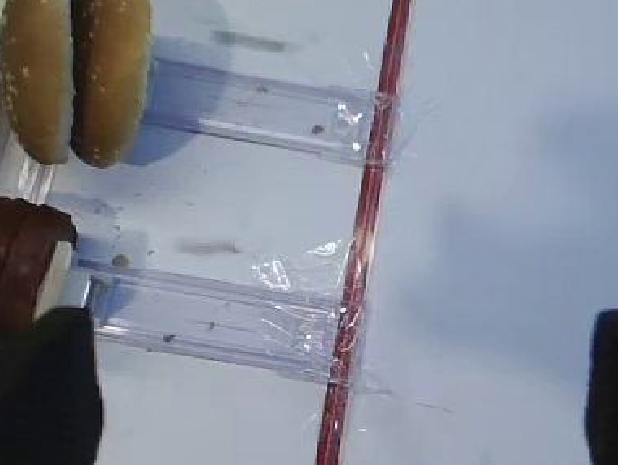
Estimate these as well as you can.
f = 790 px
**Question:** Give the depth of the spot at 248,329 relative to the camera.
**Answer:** The depth is 0.391 m.

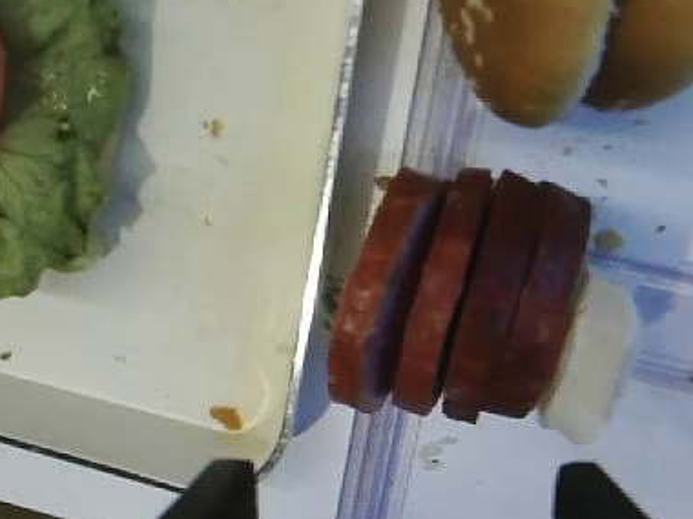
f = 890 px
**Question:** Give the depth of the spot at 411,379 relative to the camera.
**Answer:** The depth is 0.208 m.

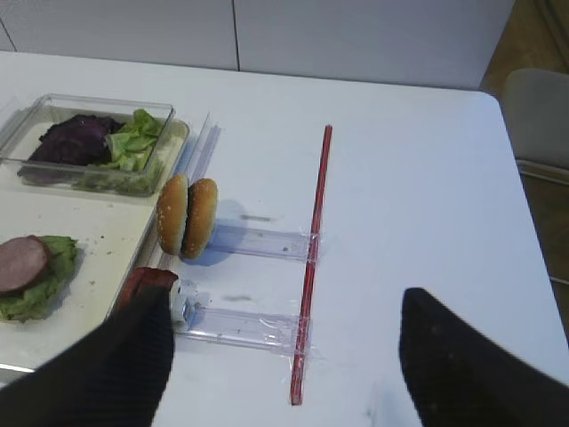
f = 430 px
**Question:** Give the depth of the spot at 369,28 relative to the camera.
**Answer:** The depth is 0.660 m.

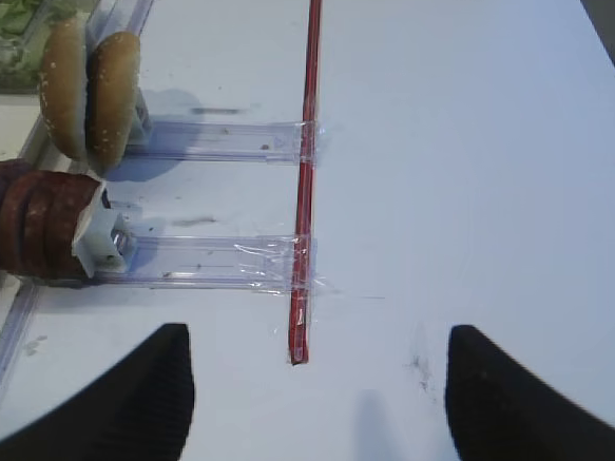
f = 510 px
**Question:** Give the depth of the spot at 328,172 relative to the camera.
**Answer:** The depth is 0.380 m.

